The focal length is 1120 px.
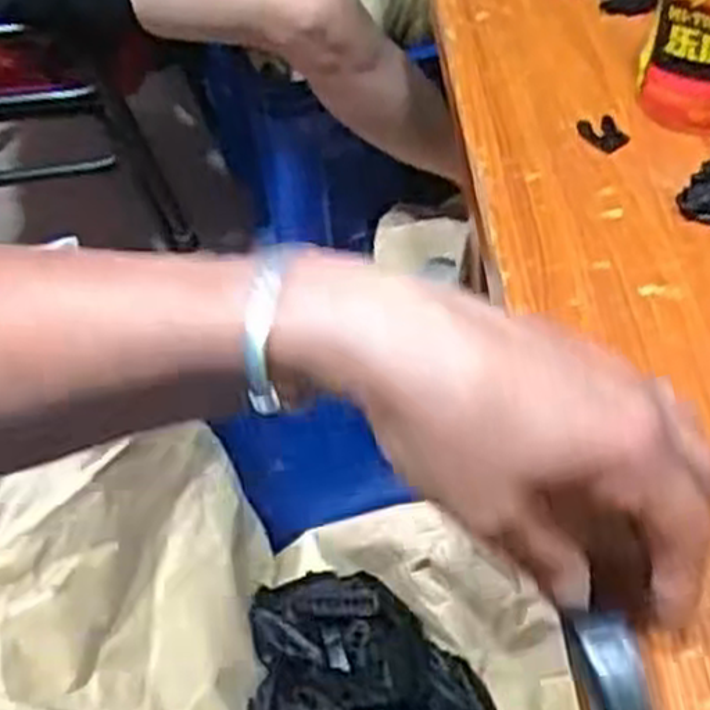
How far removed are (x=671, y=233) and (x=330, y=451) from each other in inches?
18.87

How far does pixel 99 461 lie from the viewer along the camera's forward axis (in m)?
0.830

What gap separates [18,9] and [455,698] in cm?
78.1

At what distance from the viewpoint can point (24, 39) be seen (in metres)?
1.165

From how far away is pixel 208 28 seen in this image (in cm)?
104.4

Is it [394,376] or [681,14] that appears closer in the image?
[394,376]

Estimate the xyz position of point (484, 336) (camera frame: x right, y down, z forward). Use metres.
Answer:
(0.039, -0.006, 0.331)

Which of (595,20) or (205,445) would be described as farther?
(205,445)

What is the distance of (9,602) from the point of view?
2.657 ft

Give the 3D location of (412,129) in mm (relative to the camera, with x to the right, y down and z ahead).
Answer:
(54, -210, 1042)

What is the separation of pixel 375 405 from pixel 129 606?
1.926 feet

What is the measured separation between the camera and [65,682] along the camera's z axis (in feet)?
2.714

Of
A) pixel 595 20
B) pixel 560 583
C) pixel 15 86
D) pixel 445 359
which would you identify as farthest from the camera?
pixel 15 86

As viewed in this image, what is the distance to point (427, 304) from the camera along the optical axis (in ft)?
1.078

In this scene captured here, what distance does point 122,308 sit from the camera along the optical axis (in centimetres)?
35.5

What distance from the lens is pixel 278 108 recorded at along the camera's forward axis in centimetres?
123.7

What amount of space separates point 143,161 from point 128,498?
0.553 metres

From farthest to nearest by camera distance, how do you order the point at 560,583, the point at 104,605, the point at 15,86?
the point at 15,86, the point at 104,605, the point at 560,583

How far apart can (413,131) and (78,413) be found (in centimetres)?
73.0

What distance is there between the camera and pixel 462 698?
928mm

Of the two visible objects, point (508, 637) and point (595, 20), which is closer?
point (595, 20)

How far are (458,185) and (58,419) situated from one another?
3.208 feet

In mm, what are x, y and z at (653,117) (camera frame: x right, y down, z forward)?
(162, -129, 604)
